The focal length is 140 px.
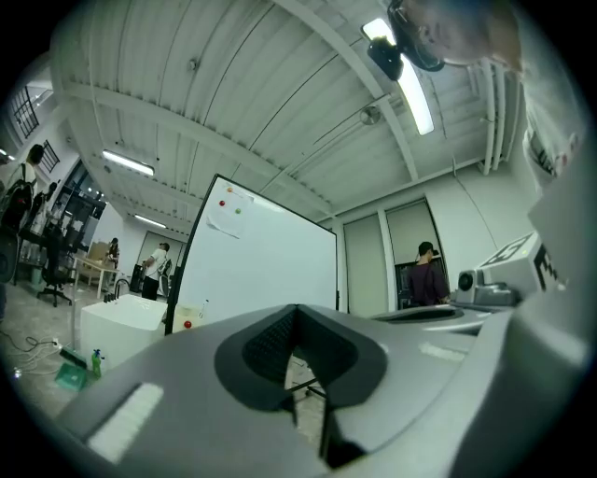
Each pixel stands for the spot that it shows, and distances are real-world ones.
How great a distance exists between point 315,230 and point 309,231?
8.6 centimetres

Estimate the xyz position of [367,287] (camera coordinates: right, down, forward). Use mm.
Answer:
(1126, 792, 2089)

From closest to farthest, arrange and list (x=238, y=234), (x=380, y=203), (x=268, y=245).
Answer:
(x=238, y=234) < (x=268, y=245) < (x=380, y=203)

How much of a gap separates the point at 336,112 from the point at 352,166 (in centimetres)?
79.9

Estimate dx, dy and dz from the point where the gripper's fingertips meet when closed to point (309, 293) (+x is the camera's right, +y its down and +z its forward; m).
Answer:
(0.071, 0.330, 0.827)

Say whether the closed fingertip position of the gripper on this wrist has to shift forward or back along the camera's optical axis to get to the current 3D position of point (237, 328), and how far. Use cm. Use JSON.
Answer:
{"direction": "back", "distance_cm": 4.1}

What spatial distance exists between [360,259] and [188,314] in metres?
2.421

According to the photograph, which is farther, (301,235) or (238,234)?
(301,235)

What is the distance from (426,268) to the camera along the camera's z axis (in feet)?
3.766

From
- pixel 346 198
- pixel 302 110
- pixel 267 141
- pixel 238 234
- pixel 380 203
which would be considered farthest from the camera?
pixel 346 198

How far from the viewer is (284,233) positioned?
0.918m

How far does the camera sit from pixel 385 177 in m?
1.865

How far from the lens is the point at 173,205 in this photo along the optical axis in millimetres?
2840

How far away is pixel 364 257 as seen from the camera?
2.271 metres

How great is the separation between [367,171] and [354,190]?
0.449 m

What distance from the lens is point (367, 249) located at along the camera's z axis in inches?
88.92

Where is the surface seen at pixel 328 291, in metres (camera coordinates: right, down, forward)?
(0.250, 0.431, 1.082)

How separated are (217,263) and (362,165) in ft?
6.775

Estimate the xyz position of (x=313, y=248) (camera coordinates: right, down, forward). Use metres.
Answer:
(0.124, 0.080, 1.077)

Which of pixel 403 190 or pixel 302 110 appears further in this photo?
pixel 403 190

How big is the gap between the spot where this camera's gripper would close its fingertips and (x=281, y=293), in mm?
747

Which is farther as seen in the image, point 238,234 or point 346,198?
point 346,198

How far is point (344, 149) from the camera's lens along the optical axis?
155.7cm

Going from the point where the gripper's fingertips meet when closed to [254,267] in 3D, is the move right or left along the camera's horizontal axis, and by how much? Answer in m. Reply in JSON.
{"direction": "left", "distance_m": 0.241}

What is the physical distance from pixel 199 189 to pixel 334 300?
3019 millimetres

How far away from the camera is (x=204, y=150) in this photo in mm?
1594

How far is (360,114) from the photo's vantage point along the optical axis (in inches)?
35.71
